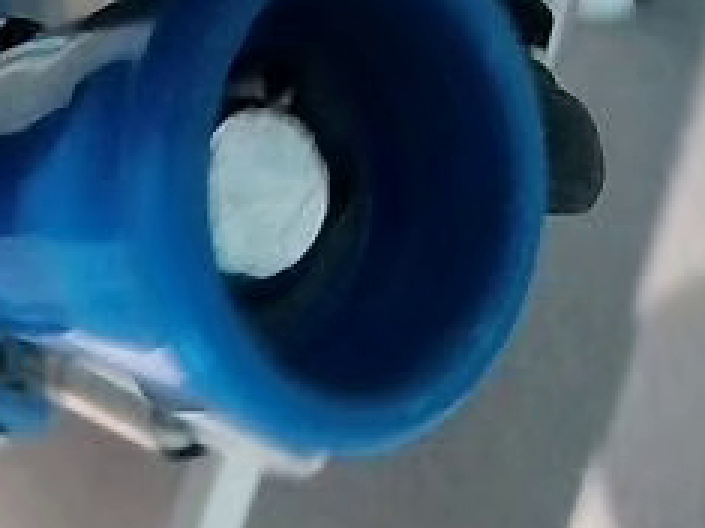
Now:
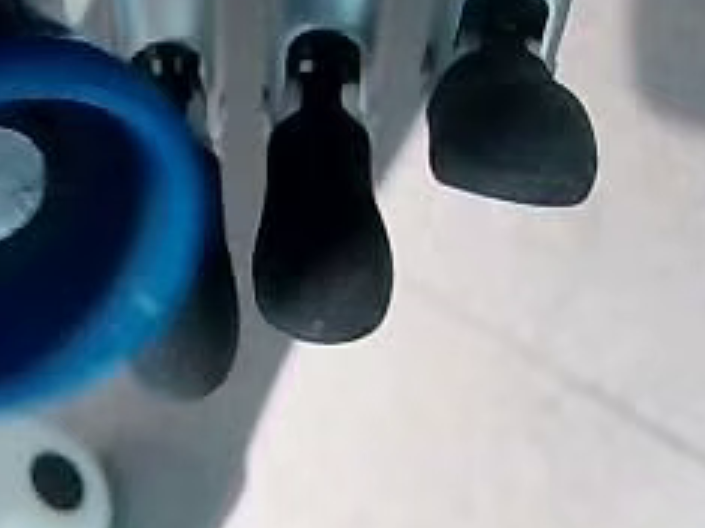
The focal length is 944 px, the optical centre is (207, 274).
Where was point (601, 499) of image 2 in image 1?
out of view
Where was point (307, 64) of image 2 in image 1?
moved
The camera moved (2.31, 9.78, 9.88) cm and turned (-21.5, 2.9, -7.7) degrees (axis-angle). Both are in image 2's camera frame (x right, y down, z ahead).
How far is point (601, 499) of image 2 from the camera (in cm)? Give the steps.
Match in image 1: out of view, so can't triangulate
Depth by eye ≈ 45.2 cm
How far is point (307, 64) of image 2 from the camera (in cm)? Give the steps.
Match in image 1: it moved, so can't triangulate
Depth by eye ≈ 14.3 cm
